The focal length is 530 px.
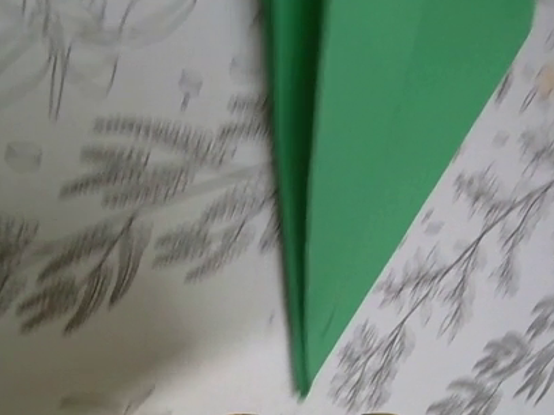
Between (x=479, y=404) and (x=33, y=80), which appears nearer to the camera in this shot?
(x=33, y=80)

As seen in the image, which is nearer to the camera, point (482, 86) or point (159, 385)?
point (159, 385)

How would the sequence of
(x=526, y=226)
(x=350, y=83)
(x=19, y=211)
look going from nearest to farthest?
(x=19, y=211) < (x=350, y=83) < (x=526, y=226)

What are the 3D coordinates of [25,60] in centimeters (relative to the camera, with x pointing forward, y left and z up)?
(9.6, 4.4, 2.6)

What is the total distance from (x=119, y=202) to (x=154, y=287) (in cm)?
1.9

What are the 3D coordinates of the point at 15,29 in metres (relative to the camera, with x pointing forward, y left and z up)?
(0.095, 0.045, 0.031)

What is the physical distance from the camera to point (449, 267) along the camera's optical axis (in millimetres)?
153

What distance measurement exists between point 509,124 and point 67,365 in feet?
0.455

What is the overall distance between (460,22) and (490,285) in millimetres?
79

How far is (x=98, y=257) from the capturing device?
10.4cm

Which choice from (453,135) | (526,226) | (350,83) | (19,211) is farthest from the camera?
(526,226)

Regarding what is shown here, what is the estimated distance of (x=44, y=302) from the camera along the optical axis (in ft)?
0.326

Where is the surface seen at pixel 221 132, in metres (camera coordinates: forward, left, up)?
(0.115, 0.012, 0.016)

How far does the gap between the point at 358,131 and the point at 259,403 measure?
0.070 meters

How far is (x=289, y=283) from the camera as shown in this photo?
12.5 cm

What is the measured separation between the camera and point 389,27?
13.3 cm

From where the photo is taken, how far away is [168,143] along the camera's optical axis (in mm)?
109

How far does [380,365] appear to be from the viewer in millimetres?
142

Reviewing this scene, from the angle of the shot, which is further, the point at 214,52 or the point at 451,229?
the point at 451,229

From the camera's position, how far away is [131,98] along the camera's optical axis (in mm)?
105

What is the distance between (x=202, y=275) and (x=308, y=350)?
0.113 ft

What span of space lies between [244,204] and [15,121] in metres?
0.047

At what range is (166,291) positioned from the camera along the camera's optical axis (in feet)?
0.364
